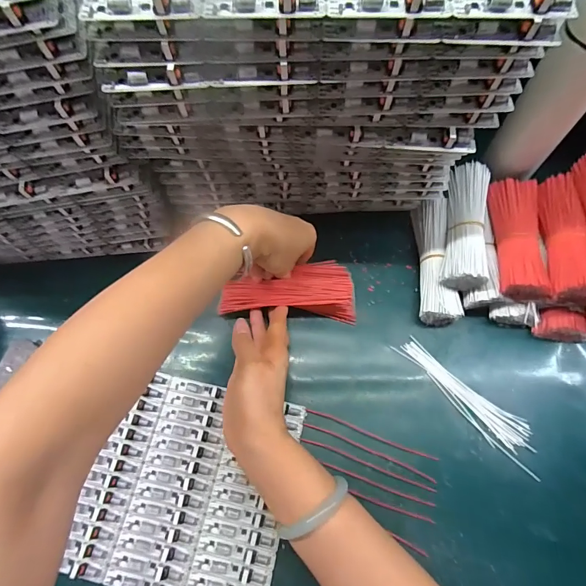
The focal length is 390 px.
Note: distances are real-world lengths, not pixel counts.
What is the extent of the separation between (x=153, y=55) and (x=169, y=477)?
0.372 m

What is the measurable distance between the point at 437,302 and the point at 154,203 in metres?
0.329

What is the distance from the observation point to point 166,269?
28.2 cm

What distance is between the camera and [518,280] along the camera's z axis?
0.391 meters

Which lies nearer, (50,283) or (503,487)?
(503,487)

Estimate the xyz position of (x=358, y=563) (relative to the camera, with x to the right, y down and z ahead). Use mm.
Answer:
(50, 205, 295)

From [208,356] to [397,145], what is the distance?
0.296 meters

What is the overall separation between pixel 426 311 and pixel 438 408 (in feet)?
0.337

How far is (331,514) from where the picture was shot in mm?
309

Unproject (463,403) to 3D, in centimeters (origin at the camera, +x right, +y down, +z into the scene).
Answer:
(18.0, 11.6, 41.2)

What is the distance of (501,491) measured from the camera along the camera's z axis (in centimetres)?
38.2

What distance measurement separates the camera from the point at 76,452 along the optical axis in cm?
23.0

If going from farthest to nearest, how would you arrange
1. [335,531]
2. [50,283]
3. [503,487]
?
[50,283]
[503,487]
[335,531]

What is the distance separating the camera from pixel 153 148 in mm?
347

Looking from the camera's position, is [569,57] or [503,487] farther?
[503,487]

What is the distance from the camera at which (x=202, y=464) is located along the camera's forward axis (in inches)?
15.63

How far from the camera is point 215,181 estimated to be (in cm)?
40.8

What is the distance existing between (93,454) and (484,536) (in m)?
0.354

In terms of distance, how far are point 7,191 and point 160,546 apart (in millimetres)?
359

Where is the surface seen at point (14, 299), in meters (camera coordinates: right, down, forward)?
(-0.362, 0.009, 0.507)

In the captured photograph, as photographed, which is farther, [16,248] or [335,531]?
[16,248]

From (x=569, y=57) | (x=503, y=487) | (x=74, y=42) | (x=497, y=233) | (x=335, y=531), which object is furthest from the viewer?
(x=497, y=233)

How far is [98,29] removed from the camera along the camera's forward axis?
24.9 centimetres
